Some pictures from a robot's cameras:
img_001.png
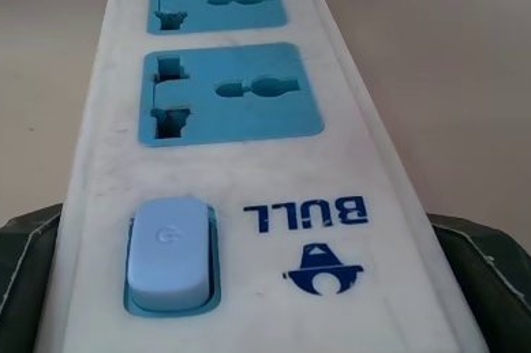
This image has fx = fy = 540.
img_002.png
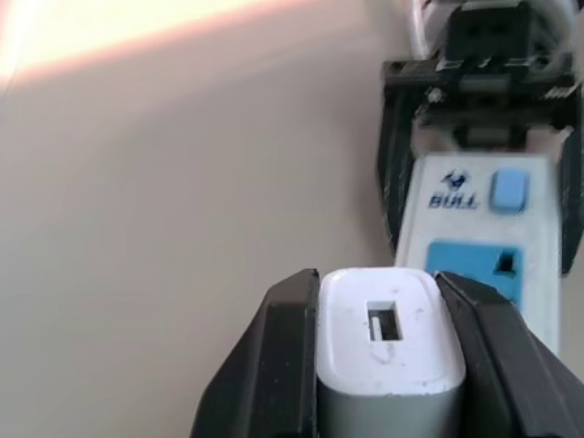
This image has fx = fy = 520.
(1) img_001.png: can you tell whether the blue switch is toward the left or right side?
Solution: left
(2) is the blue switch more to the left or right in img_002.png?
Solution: right
